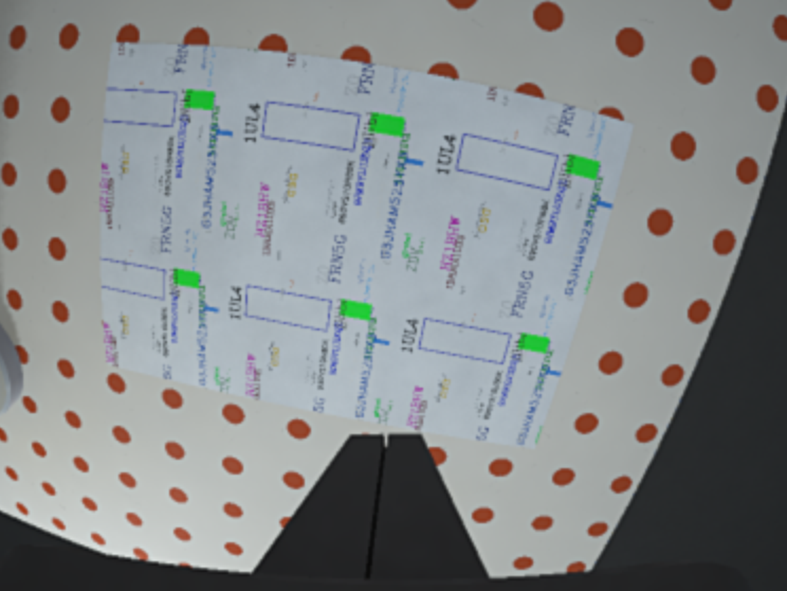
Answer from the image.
wrist cam says up or down from the tool axis for the spot at pixel (555, 155)?
In the wrist camera frame, the gripper points at the spot at pixel (555, 155) by going up.

wrist cam says up or down from the tool axis for the spot at pixel (749, 41)?
In the wrist camera frame, the gripper points at the spot at pixel (749, 41) by going up.

Give me the depth of the spot at pixel (284, 204).
The photo places the spot at pixel (284, 204) at a depth of 28.5 cm.

